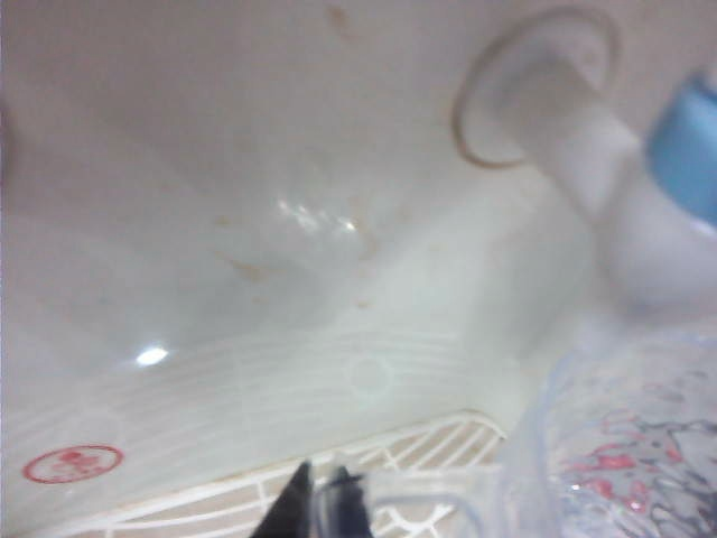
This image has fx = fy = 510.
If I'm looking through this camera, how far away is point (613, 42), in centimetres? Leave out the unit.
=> 9.3
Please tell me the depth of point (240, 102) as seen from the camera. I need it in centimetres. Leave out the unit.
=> 7.8
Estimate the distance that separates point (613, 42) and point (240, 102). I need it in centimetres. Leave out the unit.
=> 6.8
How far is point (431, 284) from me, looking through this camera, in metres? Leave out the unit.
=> 0.137
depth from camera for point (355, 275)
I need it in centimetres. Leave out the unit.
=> 12.3
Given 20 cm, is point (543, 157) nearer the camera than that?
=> yep
